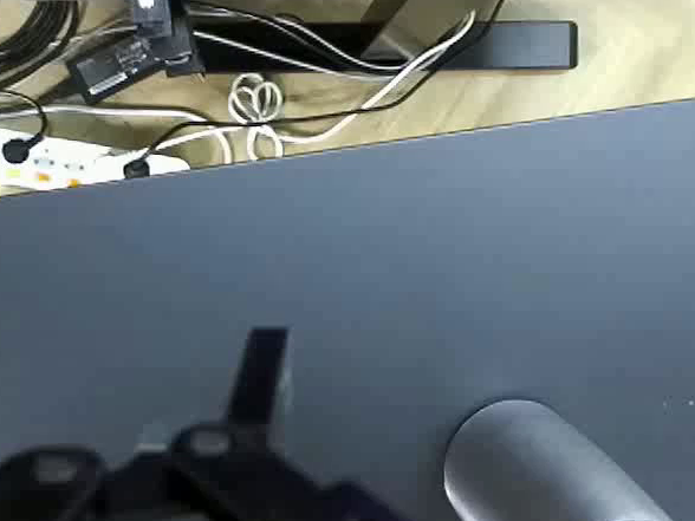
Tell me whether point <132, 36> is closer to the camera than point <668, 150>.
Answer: No
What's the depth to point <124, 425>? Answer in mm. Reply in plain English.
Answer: Approximately 563 mm.
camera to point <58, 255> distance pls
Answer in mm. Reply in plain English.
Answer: I'd say 549 mm.
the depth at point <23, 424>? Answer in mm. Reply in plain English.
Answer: 556 mm from the camera.
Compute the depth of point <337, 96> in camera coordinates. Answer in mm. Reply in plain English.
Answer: Approximately 1290 mm.
